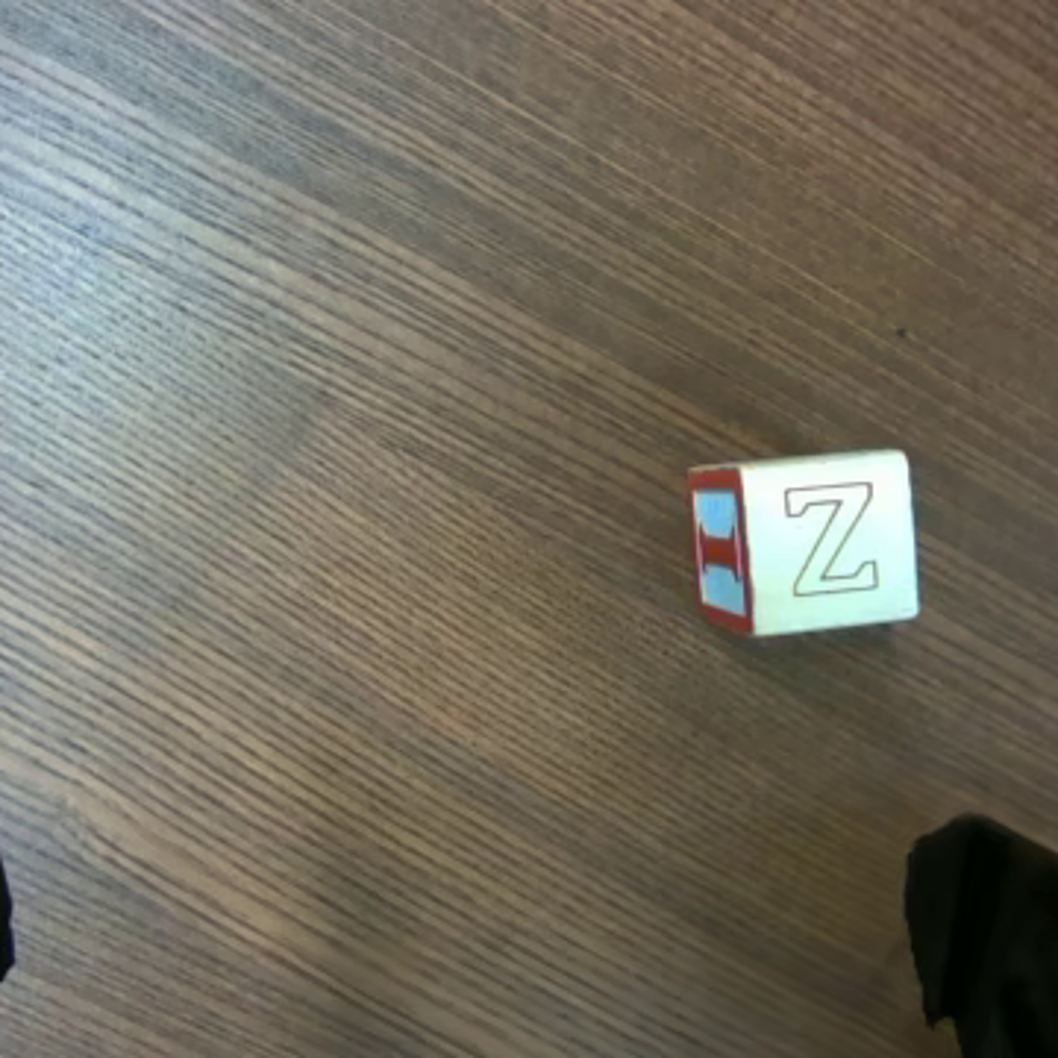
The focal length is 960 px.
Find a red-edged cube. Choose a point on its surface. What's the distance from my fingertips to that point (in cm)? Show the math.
Where the fingertips would meet: pixel (468, 869), depth ~ 9.5 cm
Red-edged cube: pixel (800, 551), depth ~ 16.3 cm
Ahead = object depth - fingertip depth = 16.3 - 9.5 = 6.8 cm
Right of the fingertips ~ 5.6 cm
Down from the fingertips ~ -3.0 cm
Straight-line distance = sqrt(ahead**2 + right**2 + down**2) = sqrt(6.8**2 + 5.6**2 + (-3.0)**2) = 9.3 cm
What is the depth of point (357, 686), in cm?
18.8
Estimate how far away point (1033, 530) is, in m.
0.20
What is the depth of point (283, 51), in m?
0.18
